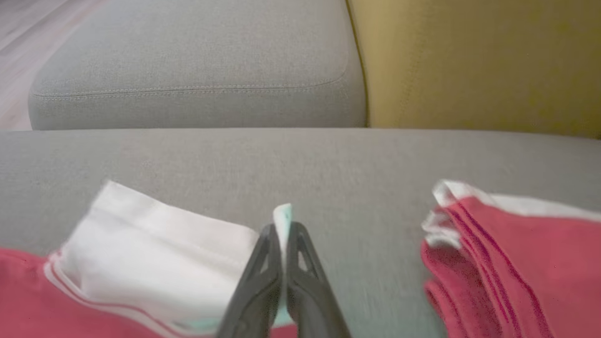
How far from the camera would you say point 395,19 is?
0.401m

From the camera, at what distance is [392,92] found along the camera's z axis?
440mm

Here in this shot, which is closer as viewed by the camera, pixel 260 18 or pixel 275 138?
pixel 275 138

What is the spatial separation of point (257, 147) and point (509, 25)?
0.281 metres

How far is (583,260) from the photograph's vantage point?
0.535 feet

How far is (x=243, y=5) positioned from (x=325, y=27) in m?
0.163

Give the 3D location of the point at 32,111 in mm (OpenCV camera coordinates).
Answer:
(-435, -96, 476)

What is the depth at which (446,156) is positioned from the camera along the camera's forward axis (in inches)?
11.64

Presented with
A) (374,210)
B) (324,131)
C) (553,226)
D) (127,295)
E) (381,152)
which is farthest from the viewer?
(324,131)

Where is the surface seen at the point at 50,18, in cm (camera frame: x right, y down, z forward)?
(-140.8, -85.6, 171.4)

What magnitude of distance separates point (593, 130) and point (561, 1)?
0.203 metres

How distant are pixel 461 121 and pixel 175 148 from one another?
34.8 centimetres

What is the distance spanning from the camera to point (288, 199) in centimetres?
24.1

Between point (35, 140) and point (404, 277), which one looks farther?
point (35, 140)

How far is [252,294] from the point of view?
2.76 inches

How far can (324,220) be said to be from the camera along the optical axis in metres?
0.226

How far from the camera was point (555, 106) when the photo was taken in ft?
1.291
